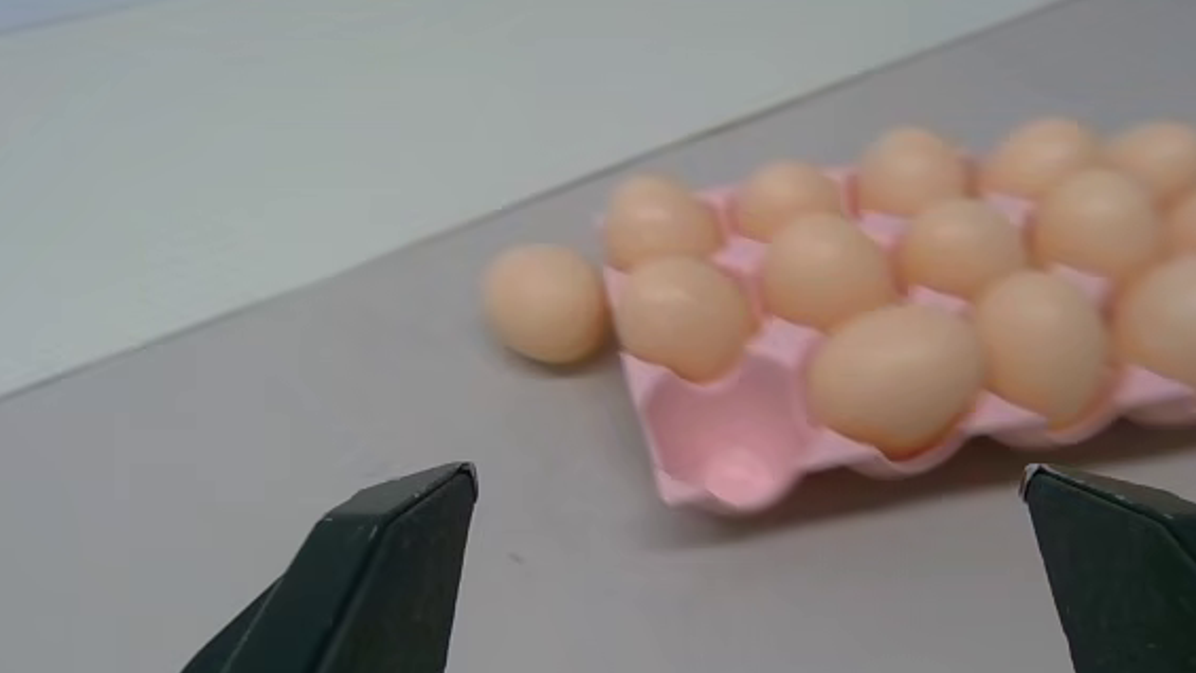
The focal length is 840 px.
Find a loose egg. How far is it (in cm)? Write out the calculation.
Location: (549, 305)
Opposite edges: (546, 244), (546, 362)
Apparent size = 362 - 244 = 118 px
True size ~ 3.9 cm
Distance = focal length * true size / apparent size = 840 * 3.9 / 118 = 27.8 cm
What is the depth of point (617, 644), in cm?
21.3
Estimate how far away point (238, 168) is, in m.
0.382
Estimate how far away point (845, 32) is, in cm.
45.7
